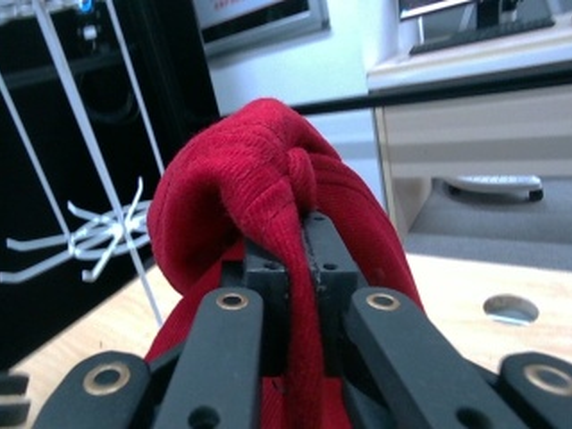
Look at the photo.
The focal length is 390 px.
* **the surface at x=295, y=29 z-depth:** 5ft
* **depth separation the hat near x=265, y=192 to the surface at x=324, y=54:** 4ft
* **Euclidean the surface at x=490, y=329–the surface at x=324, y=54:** 4ft
